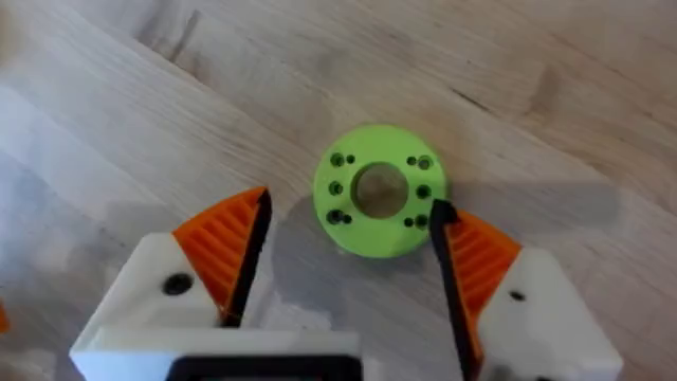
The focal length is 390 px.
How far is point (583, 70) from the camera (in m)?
0.258
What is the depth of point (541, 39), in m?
0.264
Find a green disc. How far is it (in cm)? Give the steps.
Location: (372, 237)
Opposite edges: (351, 251), (403, 130)
Size in pixels = sqrt((403 - 351)^2 + (251 - 130)^2) = 132 px
Actual size: about 8.6 cm
Depth = focal length * actual size / size in pixels = 390 * 8.6 / 132 = 25.4 cm
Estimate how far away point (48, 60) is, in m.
0.320
